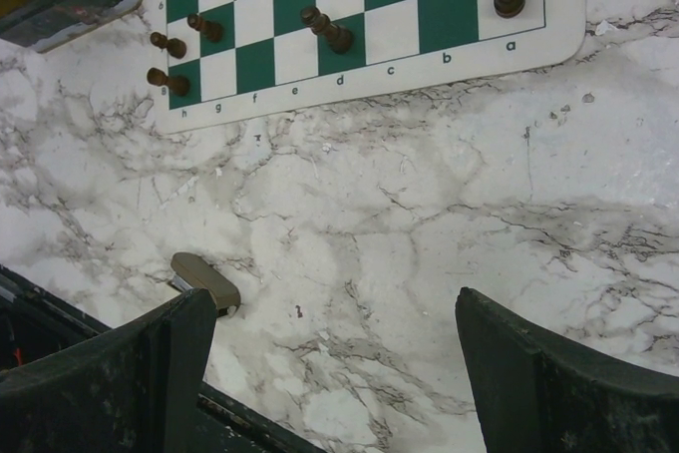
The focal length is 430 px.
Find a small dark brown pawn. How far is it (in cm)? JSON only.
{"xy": [176, 84], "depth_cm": 35.4}
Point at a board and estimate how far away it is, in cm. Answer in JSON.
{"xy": [429, 42], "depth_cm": 27.3}
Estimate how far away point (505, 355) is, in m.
0.102
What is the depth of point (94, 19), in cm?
39.9
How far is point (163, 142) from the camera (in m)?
0.380
